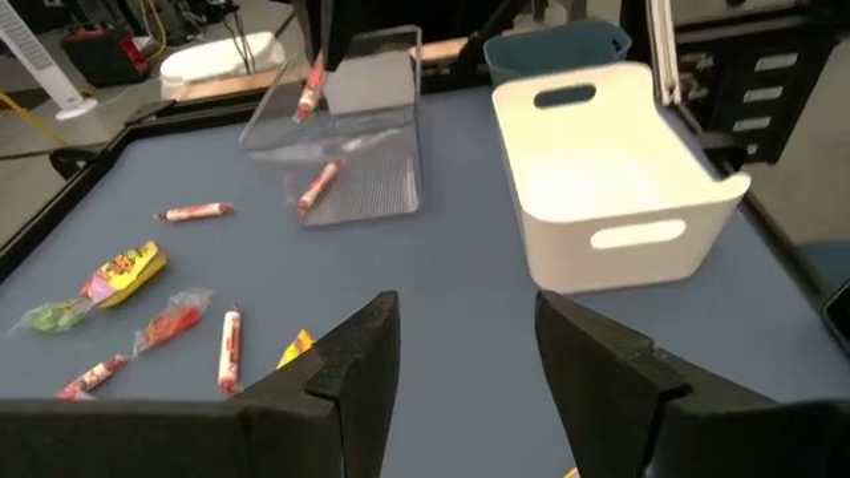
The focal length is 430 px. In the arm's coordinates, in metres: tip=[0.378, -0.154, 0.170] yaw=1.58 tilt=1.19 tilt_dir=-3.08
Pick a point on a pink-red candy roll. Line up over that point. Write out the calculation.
Pink-red candy roll: pixel (210, 210)
Going straight down, the gripper lands: below the picture
Offset right in the picture ≈ -0.272 m
Offset up in the picture ≈ 0.303 m
Picture right, in the arm's axes = (cos(yaw), sin(yaw)) = (cos(1.58), sin(1.58)) = (-0.009, 1.000)
Picture up, in the arm's axes = (-sin(yaw), cos(yaw)) = (-1.000, -0.009)
Move = offset right · picture right + offset up · picture up = -0.272 · (-0.009, 1.000) + 0.303 · (-1.000, -0.009) = (-0.301, -0.275) m
Goal = tip + move = (0.378, -0.154) + (-0.301, -0.275) = (0.077, -0.429) m
Distance to move = √((-0.301)² + (-0.275)²) = 0.408 m
Lined up to begin with (within 0.02 m)? 0.408 ≥ 0.02, so no
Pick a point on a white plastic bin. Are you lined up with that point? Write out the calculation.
White plastic bin: pixel (594, 140)
Going straight down, the gripper lands: below the picture
Offset right in the picture ≈ 0.134 m
Offset up in the picture ≈ 0.308 m
Picture right, in the arm's axes = (cos(yaw), sin(yaw)) = (cos(1.58), sin(1.58)) = (-0.009, 1.000)
Picture up, in the arm's axes = (-sin(yaw), cos(yaw)) = (-1.000, -0.009)
Move = offset right · picture right + offset up · picture up = 0.134 · (-0.009, 1.000) + 0.308 · (-1.000, -0.009) = (-0.309, 0.131) m
Goal = tip + move = (0.378, -0.154) + (-0.309, 0.131) = (0.069, -0.023) m
Distance to move = √((-0.309)² + 0.131²) = 0.336 m
Lined up (within 0.02 m)? 0.336 ≥ 0.02, so no
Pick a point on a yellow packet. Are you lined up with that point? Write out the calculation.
Yellow packet: pixel (125, 272)
Going straight down, the gripper lands: below the picture
Offset right in the picture ≈ -0.319 m
Offset up in the picture ≈ 0.211 m
Picture right, in the arm's axes = (cos(yaw), sin(yaw)) = (cos(1.58), sin(1.58)) = (-0.009, 1.000)
Picture up, in the arm's axes = (-sin(yaw), cos(yaw)) = (-1.000, -0.009)
Move = offset right · picture right + offset up · picture up = -0.319 · (-0.009, 1.000) + 0.211 · (-1.000, -0.009) = (-0.208, -0.321) m
Goal = tip + move = (0.378, -0.154) + (-0.208, -0.321) = (0.170, -0.475) m
Distance to move = √((-0.208)² + (-0.321)²) = 0.382 m
Lined up (within 0.02 m)? 0.382 ≥ 0.02, so no
